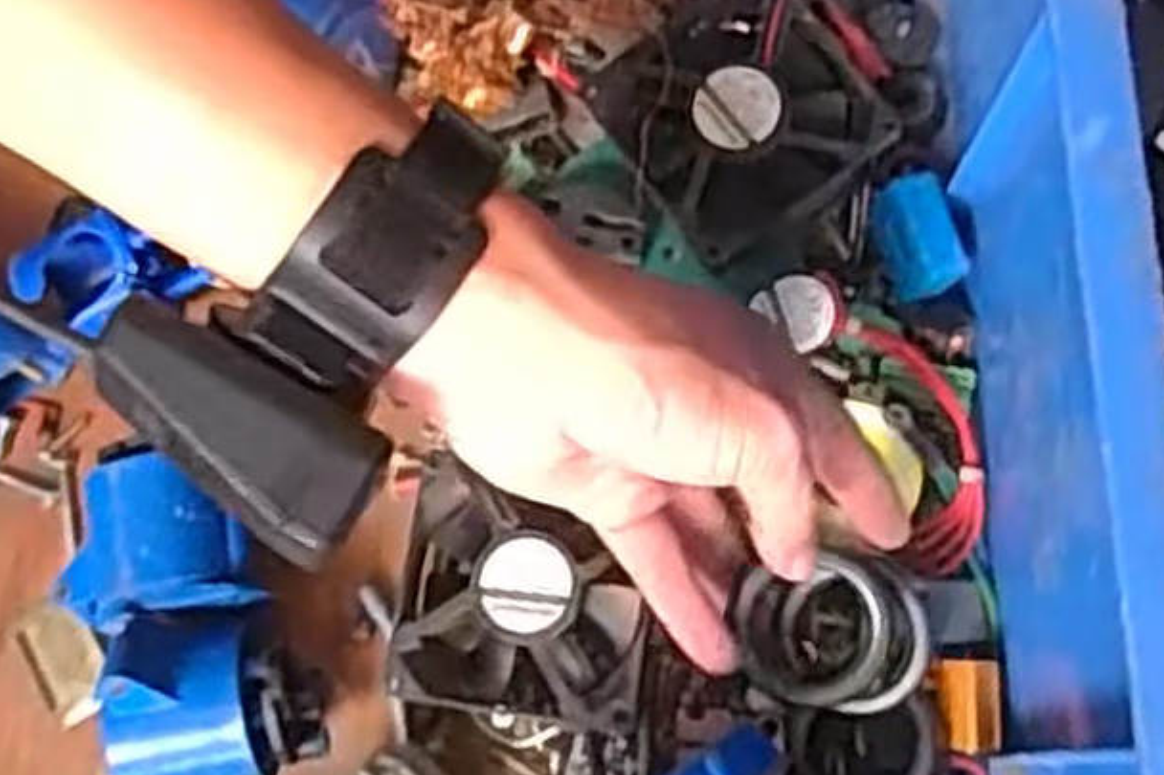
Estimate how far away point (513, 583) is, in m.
0.459
